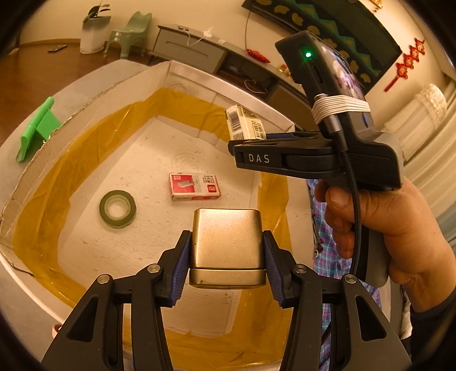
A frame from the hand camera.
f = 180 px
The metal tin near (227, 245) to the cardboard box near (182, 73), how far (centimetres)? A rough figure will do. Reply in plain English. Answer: Roughly 25 cm.
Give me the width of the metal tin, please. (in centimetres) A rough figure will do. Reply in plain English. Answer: Around 5 cm across.
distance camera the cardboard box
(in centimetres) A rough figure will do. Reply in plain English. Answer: 22 cm, roughly.
